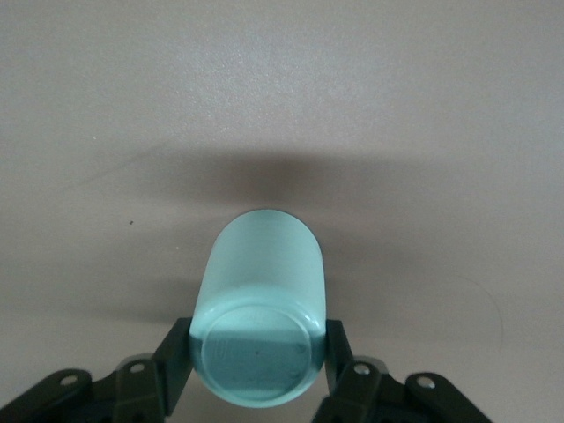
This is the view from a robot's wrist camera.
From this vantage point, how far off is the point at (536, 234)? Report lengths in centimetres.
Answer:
about 21.0 centimetres
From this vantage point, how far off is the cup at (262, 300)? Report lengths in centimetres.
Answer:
about 13.2 centimetres
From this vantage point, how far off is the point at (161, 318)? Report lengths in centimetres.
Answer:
about 22.0 centimetres
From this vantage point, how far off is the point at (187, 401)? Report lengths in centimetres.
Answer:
about 23.5 centimetres
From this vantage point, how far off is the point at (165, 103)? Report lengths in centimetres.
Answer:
about 18.8 centimetres
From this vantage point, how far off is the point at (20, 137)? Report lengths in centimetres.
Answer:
about 19.1 centimetres
